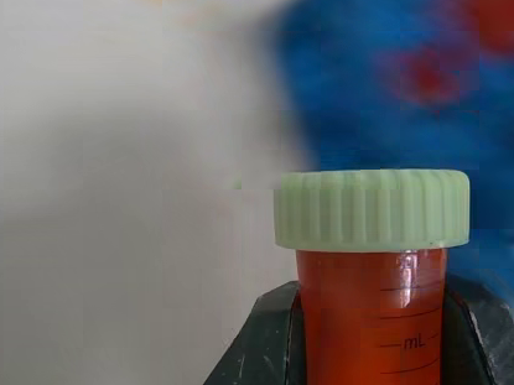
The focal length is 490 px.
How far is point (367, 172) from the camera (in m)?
0.078
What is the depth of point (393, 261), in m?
0.078
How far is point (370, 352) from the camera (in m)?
0.080
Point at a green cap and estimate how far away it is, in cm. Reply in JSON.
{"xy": [333, 211], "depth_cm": 7.8}
